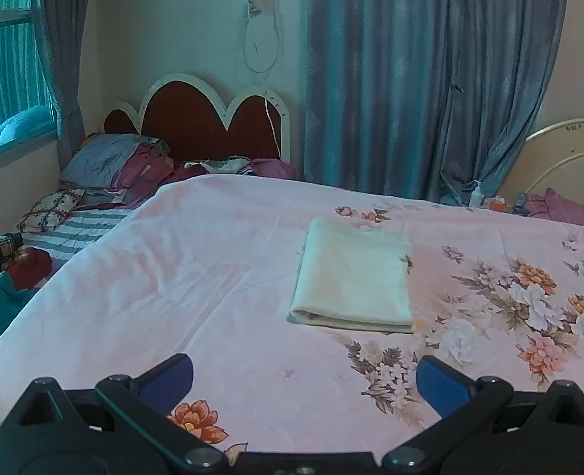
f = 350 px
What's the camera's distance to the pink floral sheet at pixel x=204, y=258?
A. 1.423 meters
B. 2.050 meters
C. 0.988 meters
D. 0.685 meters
D.
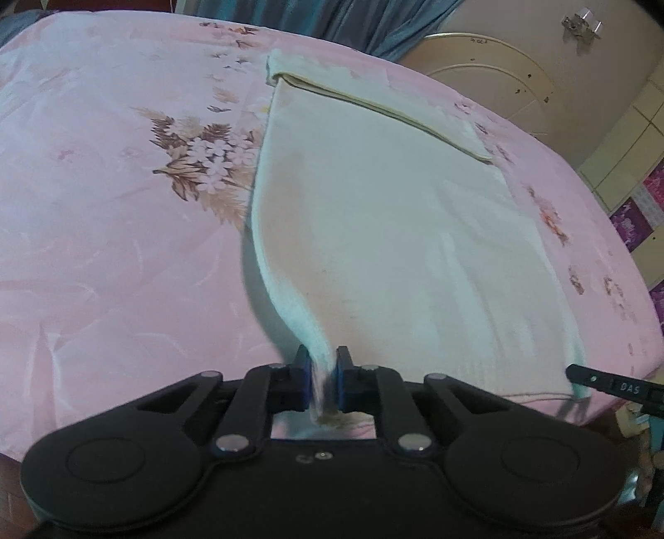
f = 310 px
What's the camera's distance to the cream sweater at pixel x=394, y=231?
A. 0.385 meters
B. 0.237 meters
B.
